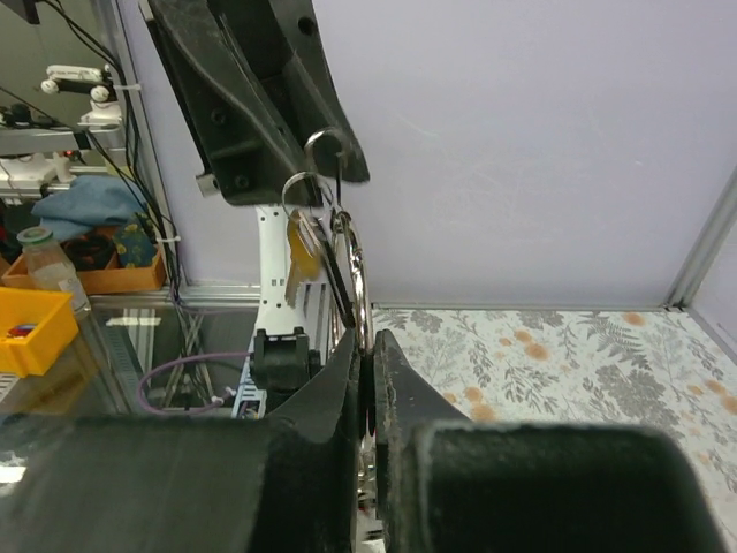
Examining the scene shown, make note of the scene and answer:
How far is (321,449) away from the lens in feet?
0.14

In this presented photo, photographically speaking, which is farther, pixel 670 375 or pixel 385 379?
pixel 670 375

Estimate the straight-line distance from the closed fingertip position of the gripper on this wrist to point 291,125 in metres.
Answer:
0.12

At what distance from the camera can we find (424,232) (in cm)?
84.9

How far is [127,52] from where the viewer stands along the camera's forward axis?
0.63 metres

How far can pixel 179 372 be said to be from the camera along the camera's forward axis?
0.72 metres

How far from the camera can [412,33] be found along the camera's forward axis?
655 mm

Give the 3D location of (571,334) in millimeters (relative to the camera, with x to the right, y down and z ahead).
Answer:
(362, 96, 817)

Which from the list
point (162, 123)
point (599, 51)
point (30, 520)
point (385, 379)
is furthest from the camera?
point (162, 123)

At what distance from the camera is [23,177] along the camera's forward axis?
1147 mm

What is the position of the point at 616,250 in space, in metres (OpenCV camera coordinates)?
(0.478, -0.061, 0.877)

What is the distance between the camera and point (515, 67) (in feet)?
2.24

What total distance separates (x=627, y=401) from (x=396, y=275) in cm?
45.2

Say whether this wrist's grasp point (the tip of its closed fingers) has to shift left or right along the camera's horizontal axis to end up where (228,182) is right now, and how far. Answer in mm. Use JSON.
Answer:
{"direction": "left", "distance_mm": 66}

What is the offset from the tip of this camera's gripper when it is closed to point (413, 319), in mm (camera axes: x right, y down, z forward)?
(77, 51, 683)

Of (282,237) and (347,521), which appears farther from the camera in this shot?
(282,237)

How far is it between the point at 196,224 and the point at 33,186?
2.139ft

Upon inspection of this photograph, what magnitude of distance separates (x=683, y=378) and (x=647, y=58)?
513mm

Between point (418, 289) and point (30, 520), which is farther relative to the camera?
point (418, 289)

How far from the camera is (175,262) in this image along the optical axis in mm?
847

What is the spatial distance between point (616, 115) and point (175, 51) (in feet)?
2.44

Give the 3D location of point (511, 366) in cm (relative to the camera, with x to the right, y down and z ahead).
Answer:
(23.1, 14.1, 74.5)

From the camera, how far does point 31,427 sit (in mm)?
619

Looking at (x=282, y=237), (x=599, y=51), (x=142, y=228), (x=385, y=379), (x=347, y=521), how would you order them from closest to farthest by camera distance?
(x=347, y=521), (x=385, y=379), (x=282, y=237), (x=599, y=51), (x=142, y=228)

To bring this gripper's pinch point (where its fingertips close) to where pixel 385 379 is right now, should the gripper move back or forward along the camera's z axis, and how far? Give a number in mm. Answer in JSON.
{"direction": "back", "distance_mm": 51}

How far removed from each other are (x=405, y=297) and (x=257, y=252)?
1.021 feet

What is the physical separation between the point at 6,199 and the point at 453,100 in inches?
45.94
